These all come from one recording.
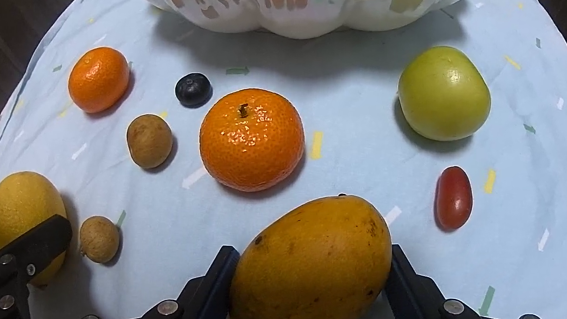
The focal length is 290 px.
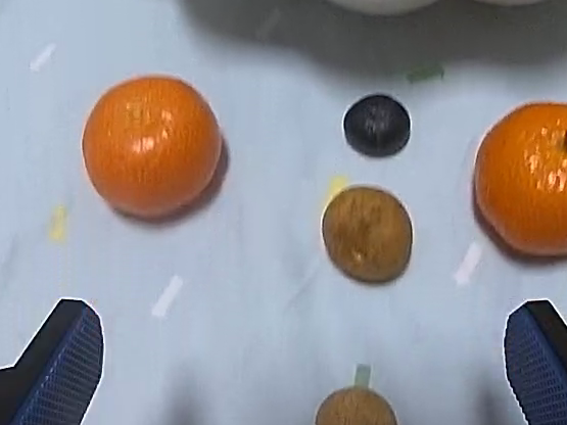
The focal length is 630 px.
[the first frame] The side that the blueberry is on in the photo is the left.
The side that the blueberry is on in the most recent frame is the right.
